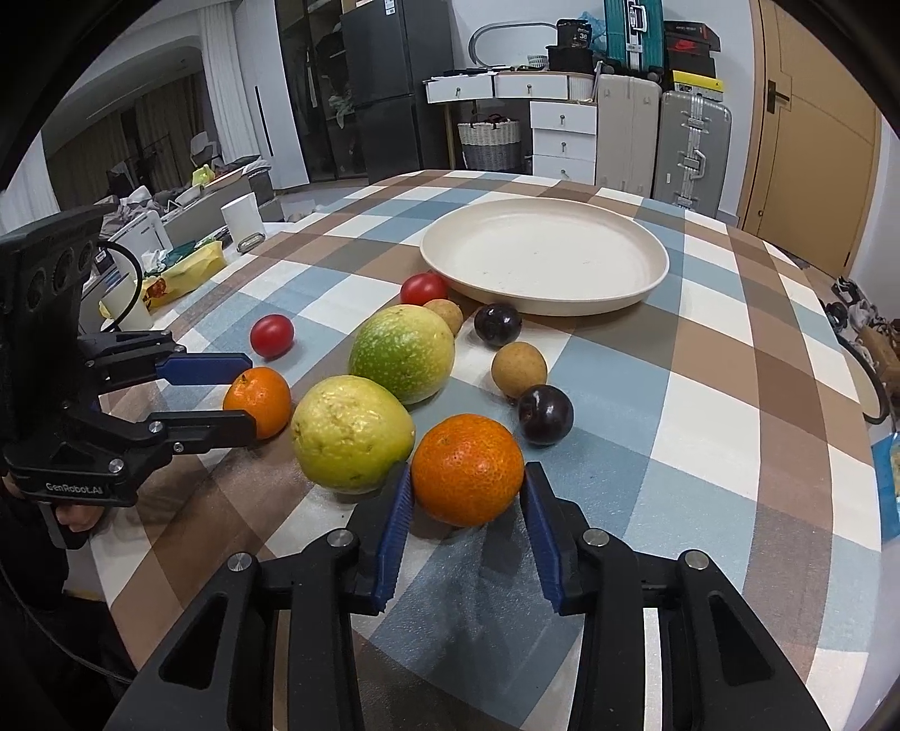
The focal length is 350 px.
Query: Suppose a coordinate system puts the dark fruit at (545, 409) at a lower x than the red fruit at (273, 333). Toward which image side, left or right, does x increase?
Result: left
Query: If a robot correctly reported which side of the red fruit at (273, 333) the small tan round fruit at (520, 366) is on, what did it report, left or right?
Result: right
